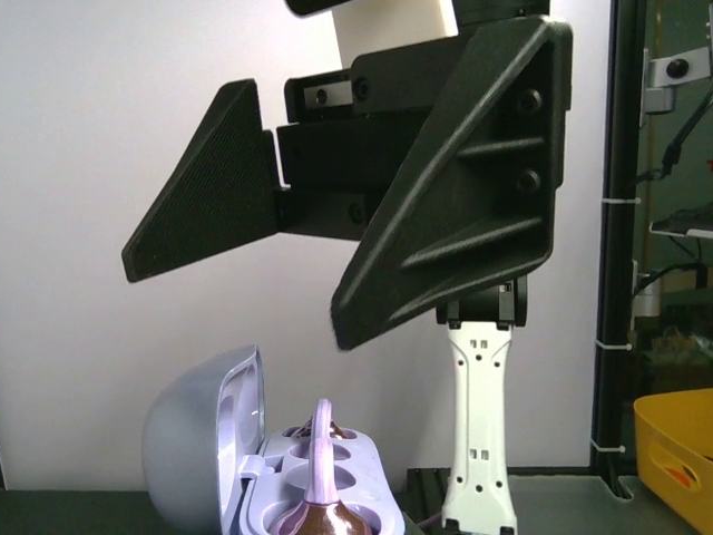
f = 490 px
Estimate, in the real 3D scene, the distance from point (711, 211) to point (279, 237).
about 57.7 centimeters
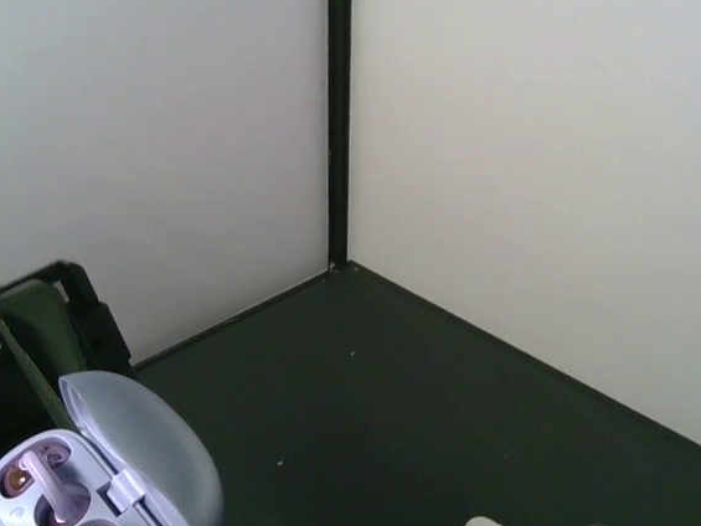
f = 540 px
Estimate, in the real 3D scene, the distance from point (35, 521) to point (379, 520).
about 53.4 centimeters
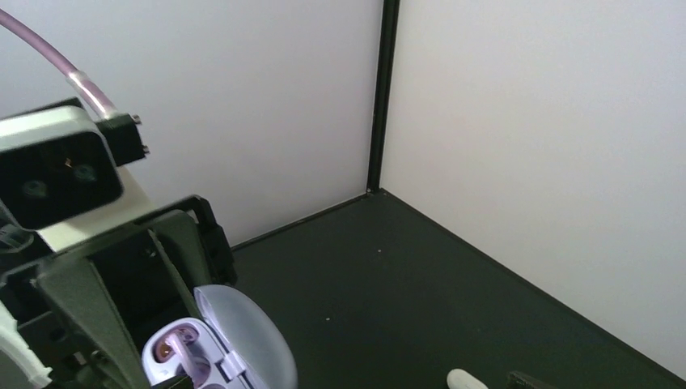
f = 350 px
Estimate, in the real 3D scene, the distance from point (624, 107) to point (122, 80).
about 81.2 centimeters
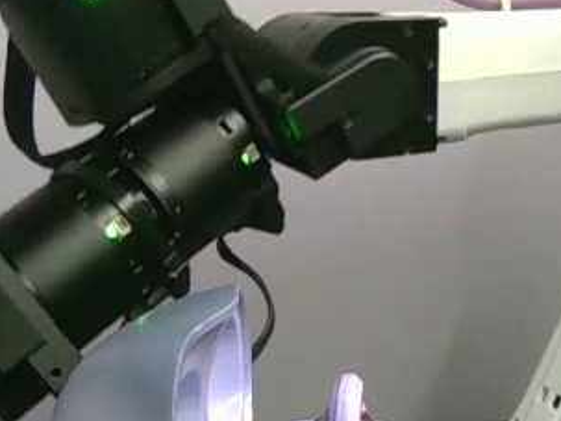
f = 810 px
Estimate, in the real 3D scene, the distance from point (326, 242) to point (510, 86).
about 41.9 centimeters
